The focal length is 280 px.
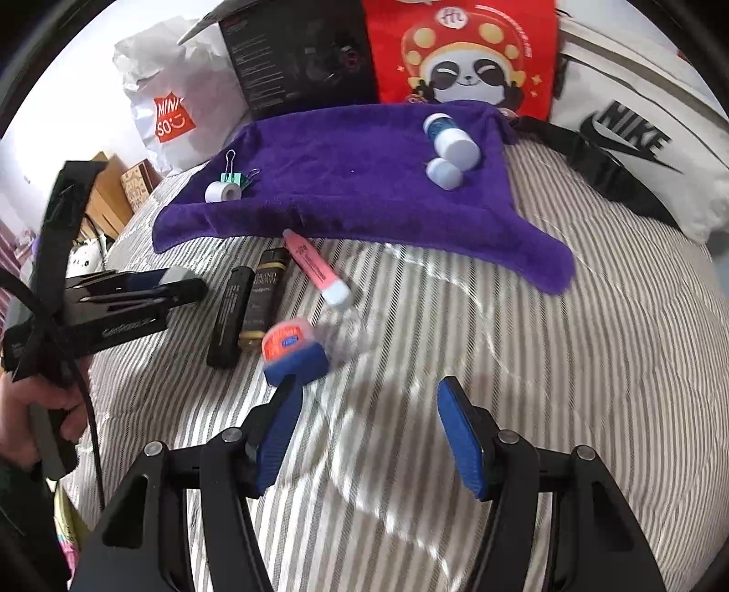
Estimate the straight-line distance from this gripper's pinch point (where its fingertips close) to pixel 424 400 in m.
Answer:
0.03

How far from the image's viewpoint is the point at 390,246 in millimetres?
197

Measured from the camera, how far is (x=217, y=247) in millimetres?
236

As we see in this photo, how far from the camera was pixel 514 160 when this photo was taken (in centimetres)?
24.3

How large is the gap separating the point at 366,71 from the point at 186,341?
377 millimetres

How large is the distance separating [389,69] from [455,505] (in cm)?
42.2

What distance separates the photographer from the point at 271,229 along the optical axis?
0.706 ft

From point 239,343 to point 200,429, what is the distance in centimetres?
6.5

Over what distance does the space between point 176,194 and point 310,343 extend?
0.40 metres

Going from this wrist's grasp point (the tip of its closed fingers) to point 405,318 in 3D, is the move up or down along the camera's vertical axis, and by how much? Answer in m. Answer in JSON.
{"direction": "up", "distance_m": 0.031}

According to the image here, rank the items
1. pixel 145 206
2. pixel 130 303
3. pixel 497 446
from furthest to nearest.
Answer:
pixel 145 206 > pixel 130 303 > pixel 497 446

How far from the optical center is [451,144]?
0.20 m

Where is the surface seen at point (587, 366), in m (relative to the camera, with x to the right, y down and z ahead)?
(0.130, 0.034, 0.128)

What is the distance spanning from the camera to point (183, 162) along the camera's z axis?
0.36 m

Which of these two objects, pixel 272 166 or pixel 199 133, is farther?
pixel 199 133

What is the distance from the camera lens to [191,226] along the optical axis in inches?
9.20

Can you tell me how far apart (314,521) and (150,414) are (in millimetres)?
149

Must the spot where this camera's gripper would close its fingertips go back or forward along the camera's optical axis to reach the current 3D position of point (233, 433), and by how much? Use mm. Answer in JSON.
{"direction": "back", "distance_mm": 56}

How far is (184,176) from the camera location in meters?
0.37

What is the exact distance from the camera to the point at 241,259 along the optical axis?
21.9cm

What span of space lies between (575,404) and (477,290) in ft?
0.31

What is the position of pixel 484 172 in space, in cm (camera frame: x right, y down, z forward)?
(9.9, -12.0, 21.0)

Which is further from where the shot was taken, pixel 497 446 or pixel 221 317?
pixel 221 317

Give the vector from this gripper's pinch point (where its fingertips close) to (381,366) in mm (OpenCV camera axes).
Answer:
(5, -5, 23)

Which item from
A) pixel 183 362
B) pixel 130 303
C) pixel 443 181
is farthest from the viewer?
pixel 443 181

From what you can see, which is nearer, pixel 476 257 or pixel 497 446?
pixel 497 446

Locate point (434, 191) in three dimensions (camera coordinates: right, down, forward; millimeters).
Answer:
(54, -98, 216)
